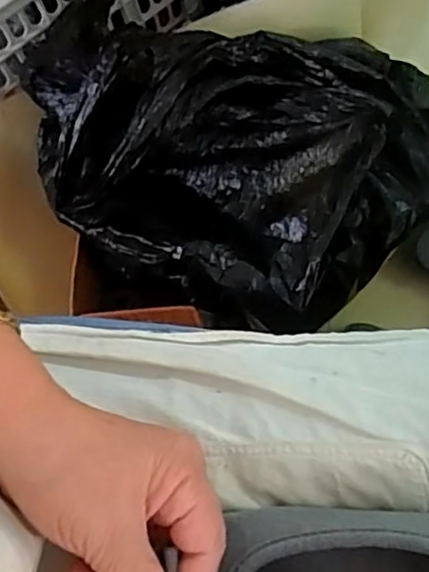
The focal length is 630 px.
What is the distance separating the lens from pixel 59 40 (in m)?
0.738

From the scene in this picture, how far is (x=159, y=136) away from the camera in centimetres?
62.7

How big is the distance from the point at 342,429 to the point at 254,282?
296 millimetres

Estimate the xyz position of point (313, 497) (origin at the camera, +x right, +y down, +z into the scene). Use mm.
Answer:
(53, 112, 330)

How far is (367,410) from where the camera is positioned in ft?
1.089

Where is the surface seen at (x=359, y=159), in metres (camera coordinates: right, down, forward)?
(0.147, -0.127, 0.620)

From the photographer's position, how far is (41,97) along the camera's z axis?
27.75 inches

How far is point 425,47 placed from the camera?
1.007 m

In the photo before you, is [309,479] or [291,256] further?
[291,256]

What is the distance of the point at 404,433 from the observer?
1.062 feet

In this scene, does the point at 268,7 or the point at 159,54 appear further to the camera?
the point at 268,7

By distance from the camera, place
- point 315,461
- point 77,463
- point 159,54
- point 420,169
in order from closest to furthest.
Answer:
point 77,463, point 315,461, point 159,54, point 420,169

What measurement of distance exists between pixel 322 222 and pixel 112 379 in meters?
0.315

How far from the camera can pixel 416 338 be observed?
0.373m

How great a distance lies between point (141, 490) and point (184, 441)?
3.3 cm

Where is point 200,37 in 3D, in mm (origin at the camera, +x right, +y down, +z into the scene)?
(-12, -238, 613)

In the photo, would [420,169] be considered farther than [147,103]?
Yes

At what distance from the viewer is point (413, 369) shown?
1.130 feet

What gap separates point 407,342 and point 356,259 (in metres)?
0.307

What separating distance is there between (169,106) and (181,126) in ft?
0.097

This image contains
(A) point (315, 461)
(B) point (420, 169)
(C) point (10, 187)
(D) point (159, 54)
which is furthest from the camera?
(C) point (10, 187)

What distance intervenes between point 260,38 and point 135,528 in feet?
1.676

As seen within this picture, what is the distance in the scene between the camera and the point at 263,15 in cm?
77.5
